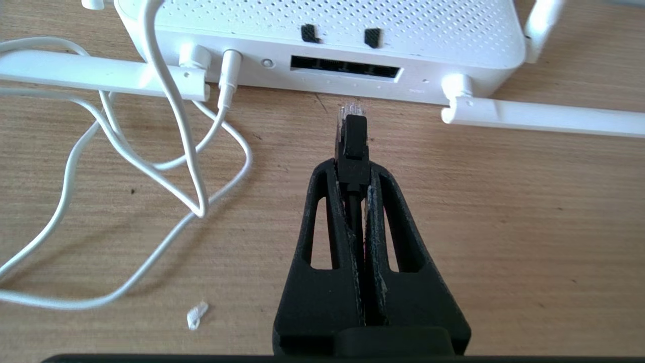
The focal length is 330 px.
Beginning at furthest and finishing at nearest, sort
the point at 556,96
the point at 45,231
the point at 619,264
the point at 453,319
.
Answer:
the point at 556,96 → the point at 619,264 → the point at 45,231 → the point at 453,319

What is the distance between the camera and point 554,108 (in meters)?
0.162

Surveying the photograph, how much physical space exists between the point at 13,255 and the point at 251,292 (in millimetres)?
96

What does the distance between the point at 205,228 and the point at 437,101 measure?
0.137 metres

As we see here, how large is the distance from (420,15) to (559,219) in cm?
12.2

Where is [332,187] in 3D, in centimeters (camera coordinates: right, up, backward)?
(0.3, 0.0, -10.6)

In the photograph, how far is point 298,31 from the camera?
5.74 inches

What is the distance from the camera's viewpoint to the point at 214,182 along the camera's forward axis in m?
0.152

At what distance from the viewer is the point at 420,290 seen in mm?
76

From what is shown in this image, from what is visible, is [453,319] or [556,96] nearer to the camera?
[453,319]

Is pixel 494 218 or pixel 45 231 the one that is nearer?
pixel 45 231

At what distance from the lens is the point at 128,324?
12.5cm

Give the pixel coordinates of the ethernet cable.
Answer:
(352, 139)

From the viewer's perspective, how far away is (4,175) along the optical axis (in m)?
0.140

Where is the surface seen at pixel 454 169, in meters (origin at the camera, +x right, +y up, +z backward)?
(0.068, 0.009, -0.170)

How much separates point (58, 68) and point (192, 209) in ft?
0.264

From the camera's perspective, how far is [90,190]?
143 millimetres

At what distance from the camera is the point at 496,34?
162 millimetres
